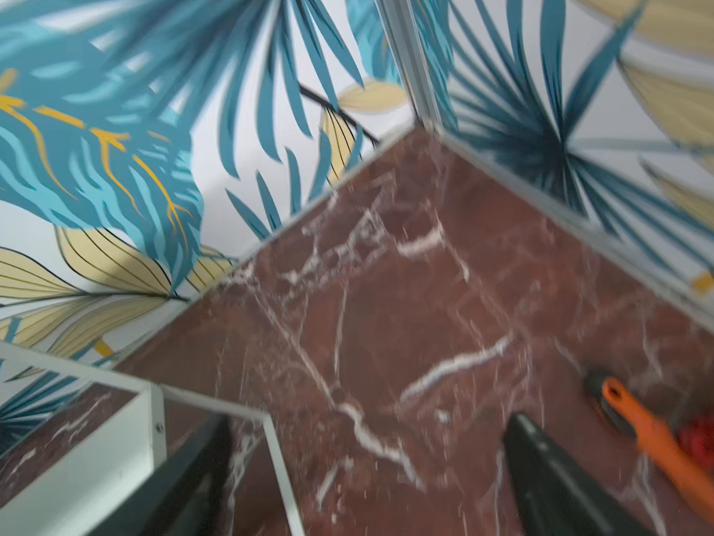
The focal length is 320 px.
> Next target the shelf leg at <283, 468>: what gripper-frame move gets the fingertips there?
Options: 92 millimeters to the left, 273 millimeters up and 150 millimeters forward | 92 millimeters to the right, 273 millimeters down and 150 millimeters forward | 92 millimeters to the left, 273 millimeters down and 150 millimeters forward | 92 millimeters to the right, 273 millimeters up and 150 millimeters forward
92 millimeters to the left, 273 millimeters down and 150 millimeters forward
